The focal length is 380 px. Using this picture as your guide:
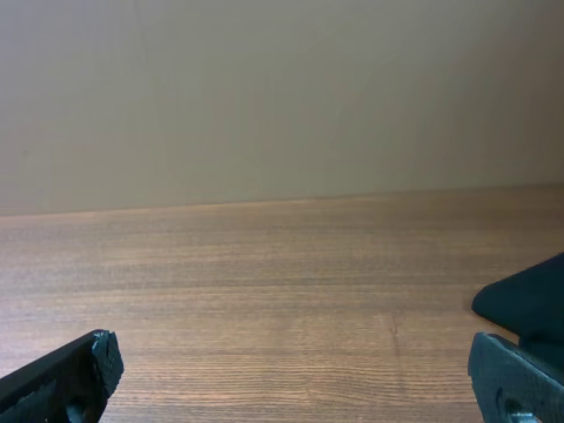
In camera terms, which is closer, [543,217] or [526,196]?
[543,217]

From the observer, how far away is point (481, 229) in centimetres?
49.7

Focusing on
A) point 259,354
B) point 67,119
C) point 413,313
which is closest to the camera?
point 259,354

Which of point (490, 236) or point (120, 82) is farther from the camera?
point (120, 82)

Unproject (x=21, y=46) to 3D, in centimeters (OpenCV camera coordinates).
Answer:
(-36.7, -23.3, 54.5)

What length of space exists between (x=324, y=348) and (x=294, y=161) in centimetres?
33.8

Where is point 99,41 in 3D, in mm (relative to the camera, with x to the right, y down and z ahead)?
(-255, -238, 537)

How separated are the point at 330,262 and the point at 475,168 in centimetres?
31.7

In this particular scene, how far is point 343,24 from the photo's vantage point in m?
0.512

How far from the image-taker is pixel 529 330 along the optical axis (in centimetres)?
32.1

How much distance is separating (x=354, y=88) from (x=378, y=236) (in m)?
0.219

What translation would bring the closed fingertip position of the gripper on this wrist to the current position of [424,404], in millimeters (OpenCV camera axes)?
(104, 110, 186)

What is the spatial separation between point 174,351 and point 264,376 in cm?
9.2

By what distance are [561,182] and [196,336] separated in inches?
24.10

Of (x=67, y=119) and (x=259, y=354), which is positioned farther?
(x=67, y=119)

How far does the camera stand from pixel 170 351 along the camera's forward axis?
1.162ft

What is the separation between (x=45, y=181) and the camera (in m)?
0.648

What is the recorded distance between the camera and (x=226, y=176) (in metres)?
0.628

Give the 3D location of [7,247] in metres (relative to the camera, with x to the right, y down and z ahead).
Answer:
(-0.407, 0.053, 0.576)

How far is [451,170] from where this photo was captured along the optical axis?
0.605 meters

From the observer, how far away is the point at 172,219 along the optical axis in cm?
61.2

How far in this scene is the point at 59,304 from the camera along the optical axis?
1.426ft

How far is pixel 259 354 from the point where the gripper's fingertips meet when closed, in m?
0.265

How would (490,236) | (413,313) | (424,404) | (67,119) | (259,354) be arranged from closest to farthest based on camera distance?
(424,404) → (259,354) → (413,313) → (490,236) → (67,119)

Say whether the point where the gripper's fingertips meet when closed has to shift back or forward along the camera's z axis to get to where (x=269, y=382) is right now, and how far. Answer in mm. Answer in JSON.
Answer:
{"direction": "forward", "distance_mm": 219}

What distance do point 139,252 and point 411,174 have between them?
0.430 m

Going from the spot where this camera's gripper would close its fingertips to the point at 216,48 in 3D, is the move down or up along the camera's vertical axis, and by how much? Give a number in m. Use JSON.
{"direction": "up", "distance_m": 0.263}
